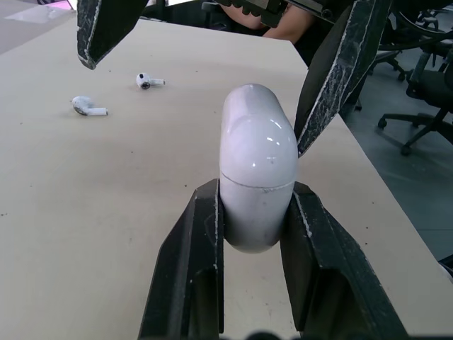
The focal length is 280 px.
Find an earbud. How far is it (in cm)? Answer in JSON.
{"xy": [145, 81], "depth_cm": 28.1}
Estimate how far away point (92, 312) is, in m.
0.12
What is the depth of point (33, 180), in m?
0.17
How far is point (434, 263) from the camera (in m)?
0.16
